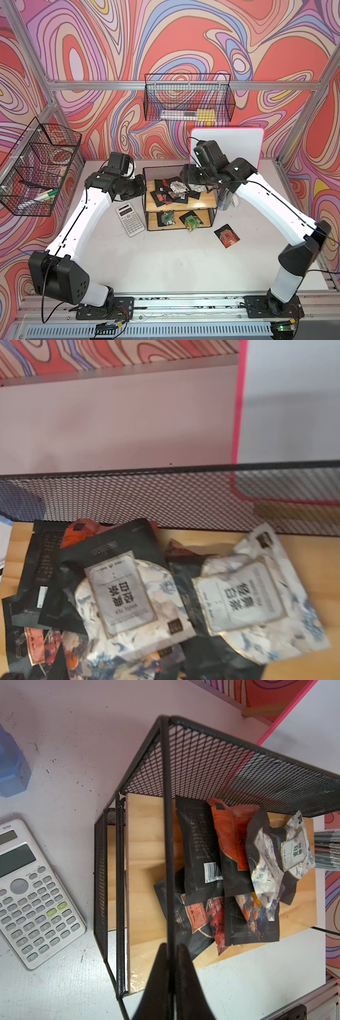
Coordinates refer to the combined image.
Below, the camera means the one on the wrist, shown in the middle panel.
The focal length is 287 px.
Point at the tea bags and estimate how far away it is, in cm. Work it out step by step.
Position in the image: (128, 608)
Edges: (95, 535), (144, 656)
Span in pixels = √((144 - 95)² + (656 - 535)²) = 131 px
Physical span ≈ 9.1 cm
Depth = focal length × physical span / span in pixels = 287 × 9.1 / 131 = 19.9 cm
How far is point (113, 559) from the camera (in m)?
0.219
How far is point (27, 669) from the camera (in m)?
0.236
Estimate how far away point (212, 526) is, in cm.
22.8
